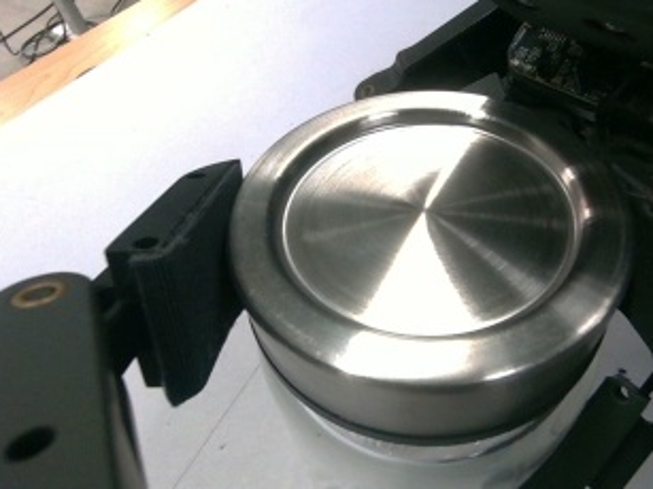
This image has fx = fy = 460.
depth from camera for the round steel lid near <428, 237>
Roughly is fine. 9 cm
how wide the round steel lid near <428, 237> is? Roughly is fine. 7 cm
